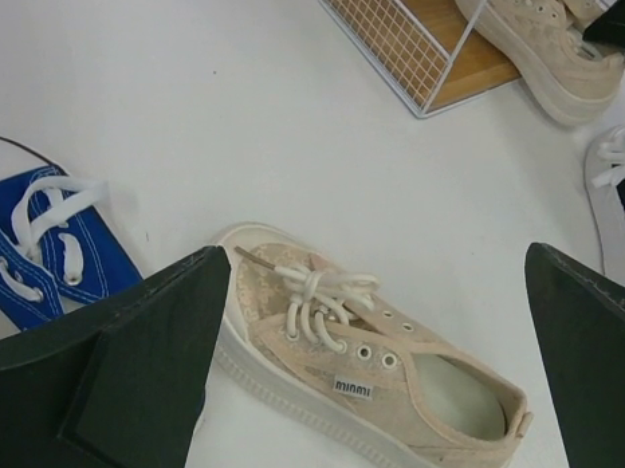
Q1. If the blue shoe at (x=20, y=224) were in the middle of the frame, which direction, right or left, would the camera turn to put the beige shoe at (x=313, y=343) there instead?
a: left
b: right
A1. b

Q2. With x increasing rightward in the image, would sorting the list [the blue shoe at (x=20, y=224), the beige shoe at (x=313, y=343)] by descending x leave it unchanged?
a: no
b: yes
A2. a

Q3. Using screen coordinates where y increases downward, is the dy needed to move a cursor from the blue shoe at (x=20, y=224) to the beige shoe at (x=313, y=343) negative or positive?
a: negative
b: positive
A3. b

